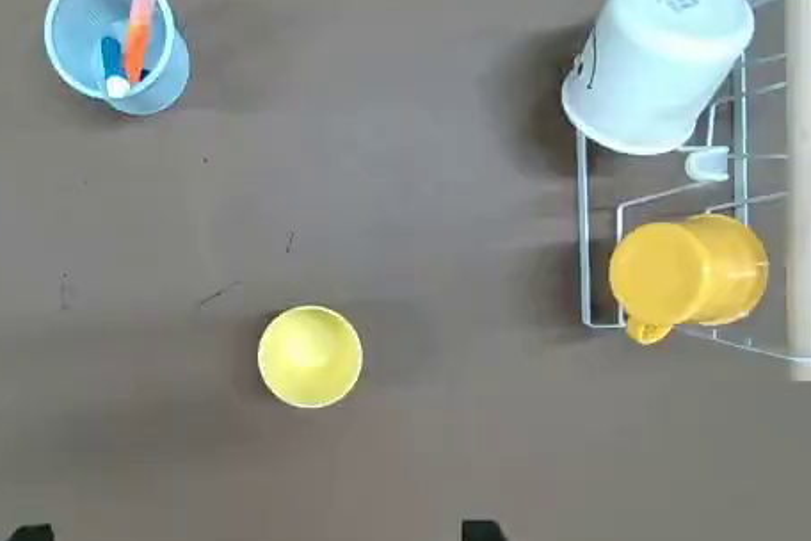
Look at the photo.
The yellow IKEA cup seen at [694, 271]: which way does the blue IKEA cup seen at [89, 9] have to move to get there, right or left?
right

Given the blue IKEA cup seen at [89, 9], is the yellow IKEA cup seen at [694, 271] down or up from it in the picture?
down

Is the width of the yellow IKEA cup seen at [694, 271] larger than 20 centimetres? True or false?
false

